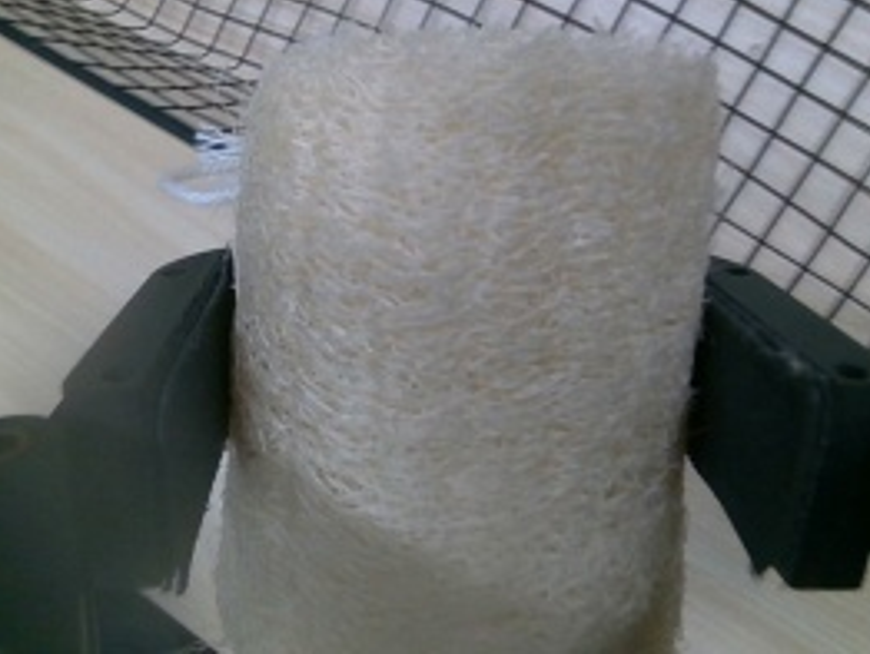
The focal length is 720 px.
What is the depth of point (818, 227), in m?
0.195
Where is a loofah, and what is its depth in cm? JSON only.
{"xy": [476, 180], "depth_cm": 7.0}
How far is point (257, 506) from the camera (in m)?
0.084
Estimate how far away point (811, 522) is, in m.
0.069
